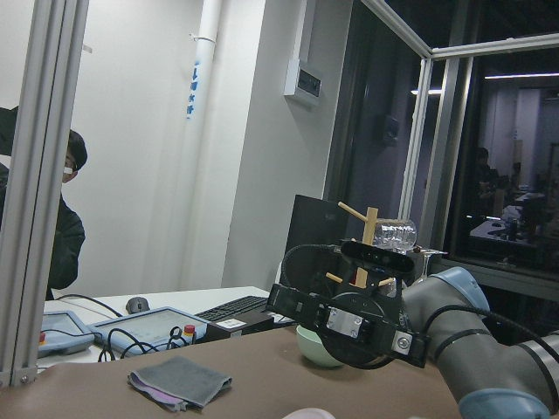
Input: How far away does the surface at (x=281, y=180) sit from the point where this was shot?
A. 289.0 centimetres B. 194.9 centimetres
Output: A
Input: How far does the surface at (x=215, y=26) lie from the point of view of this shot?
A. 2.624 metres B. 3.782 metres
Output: A
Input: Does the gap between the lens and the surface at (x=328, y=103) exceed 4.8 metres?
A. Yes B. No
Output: B
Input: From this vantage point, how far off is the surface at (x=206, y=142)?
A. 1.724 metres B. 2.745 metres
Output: B
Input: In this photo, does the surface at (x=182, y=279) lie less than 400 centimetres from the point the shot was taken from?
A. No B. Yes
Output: B
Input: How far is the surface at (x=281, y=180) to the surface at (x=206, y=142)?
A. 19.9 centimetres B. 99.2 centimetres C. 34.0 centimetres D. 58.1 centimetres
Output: D
